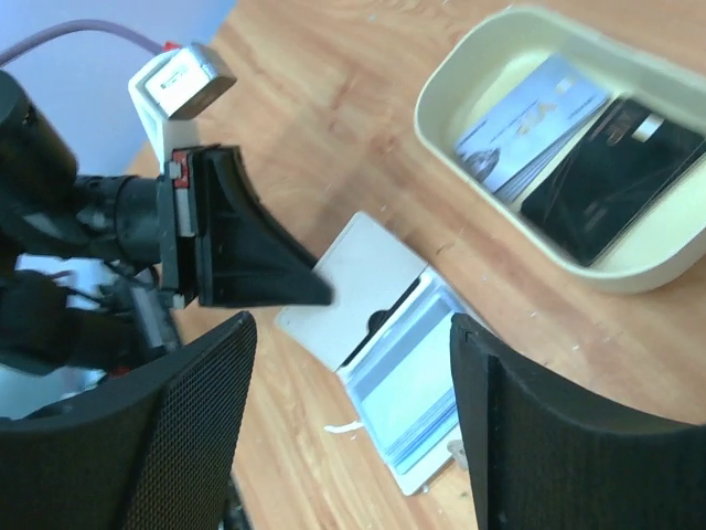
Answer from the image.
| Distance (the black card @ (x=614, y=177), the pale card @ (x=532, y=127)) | 0.061 m |
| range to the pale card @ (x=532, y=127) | 0.281 m |
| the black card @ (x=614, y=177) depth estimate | 0.242 m |
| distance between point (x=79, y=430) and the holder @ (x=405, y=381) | 0.247 m |
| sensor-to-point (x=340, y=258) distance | 0.322 m |
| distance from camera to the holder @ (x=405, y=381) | 0.293 m |
